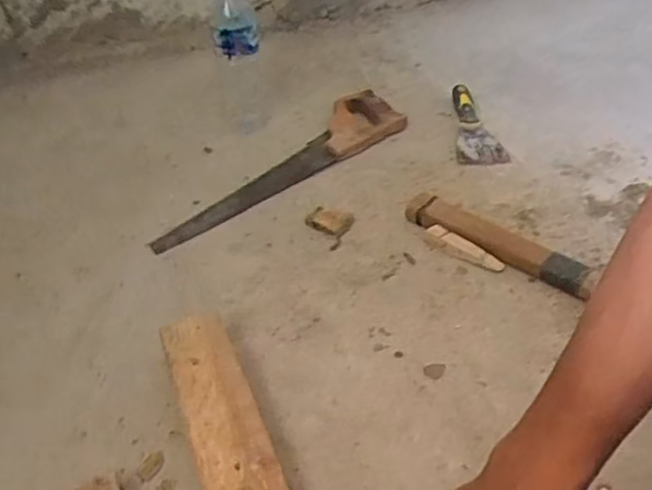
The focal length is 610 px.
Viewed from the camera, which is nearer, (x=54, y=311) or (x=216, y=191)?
(x=54, y=311)

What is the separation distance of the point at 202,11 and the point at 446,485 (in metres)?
0.912

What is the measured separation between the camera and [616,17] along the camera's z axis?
4.042 ft

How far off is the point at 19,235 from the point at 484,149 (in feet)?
2.041

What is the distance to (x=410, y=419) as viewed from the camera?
54.6cm

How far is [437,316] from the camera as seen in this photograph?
2.097 feet

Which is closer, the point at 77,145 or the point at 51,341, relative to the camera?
the point at 51,341

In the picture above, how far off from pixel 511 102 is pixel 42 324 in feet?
2.455

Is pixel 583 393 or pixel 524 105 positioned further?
pixel 524 105

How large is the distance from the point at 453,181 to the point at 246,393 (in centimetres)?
43.9

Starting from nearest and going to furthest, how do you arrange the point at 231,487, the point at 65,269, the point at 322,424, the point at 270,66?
the point at 231,487, the point at 322,424, the point at 65,269, the point at 270,66

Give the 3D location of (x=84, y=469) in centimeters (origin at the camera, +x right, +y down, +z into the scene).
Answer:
(-19.9, 18.5, 50.7)

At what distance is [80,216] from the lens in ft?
2.458

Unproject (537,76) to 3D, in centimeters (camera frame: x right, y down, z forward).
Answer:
(36.7, -29.2, 106.6)

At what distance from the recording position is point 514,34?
1167 millimetres

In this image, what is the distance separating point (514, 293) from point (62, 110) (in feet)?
2.375

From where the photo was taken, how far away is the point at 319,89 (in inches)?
41.18

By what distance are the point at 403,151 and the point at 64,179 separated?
1.530 feet

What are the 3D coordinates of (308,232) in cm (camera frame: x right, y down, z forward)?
(-2.1, -1.5, 74.2)

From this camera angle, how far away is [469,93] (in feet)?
3.222

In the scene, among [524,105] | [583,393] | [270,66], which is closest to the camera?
[583,393]

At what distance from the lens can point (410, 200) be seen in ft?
2.524

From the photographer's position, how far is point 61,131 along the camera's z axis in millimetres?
923
